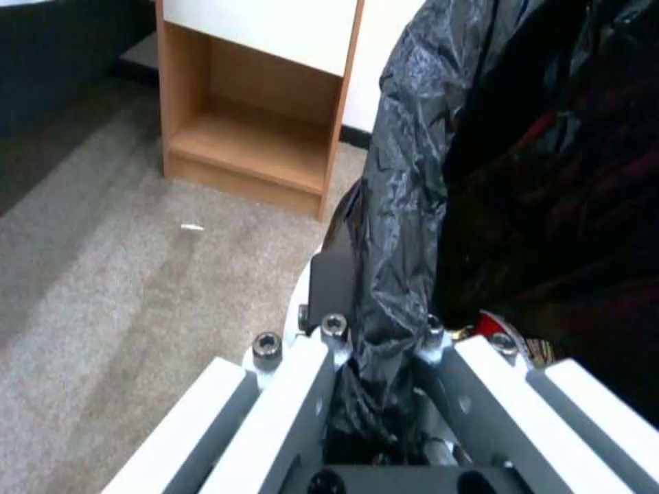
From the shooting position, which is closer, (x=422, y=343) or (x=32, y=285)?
(x=422, y=343)

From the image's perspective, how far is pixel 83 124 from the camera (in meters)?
0.85

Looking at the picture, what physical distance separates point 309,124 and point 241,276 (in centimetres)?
48.4

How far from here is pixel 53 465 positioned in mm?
405

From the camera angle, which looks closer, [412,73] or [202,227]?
[412,73]

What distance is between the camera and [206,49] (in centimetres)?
89.6

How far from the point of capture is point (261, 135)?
895 mm

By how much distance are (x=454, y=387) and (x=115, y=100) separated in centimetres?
113.7

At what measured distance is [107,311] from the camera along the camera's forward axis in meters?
0.55

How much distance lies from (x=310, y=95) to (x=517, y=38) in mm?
913

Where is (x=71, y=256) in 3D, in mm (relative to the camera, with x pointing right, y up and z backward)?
(-461, -13, -598)

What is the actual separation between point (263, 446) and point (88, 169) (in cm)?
87.9

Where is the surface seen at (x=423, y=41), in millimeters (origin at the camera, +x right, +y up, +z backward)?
(31, 50, -108)

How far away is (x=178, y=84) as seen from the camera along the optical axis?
2.494 feet

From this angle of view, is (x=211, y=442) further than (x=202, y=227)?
No

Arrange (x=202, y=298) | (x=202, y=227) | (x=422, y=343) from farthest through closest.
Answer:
(x=202, y=227) → (x=202, y=298) → (x=422, y=343)

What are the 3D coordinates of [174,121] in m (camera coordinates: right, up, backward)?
(-0.352, 0.215, -0.768)

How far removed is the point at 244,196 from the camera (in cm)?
82.5

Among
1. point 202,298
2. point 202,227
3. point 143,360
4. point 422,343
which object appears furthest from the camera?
point 202,227

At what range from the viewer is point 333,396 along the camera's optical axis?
9.4 cm

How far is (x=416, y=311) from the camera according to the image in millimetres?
93

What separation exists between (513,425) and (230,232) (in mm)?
719

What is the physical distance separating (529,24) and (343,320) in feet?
0.36
